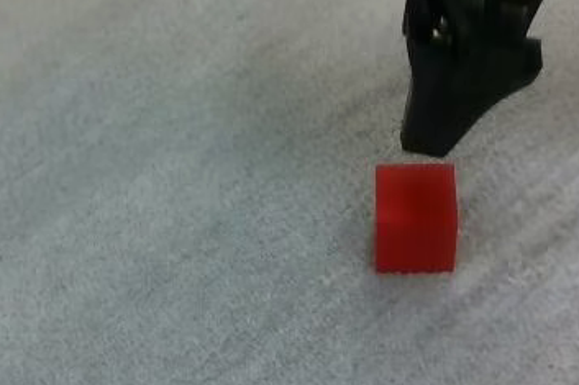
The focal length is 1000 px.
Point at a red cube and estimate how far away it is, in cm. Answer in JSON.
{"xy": [417, 212], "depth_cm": 43.6}
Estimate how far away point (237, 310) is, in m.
0.44
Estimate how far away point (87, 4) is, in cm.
61.8
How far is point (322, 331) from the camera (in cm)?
43.3
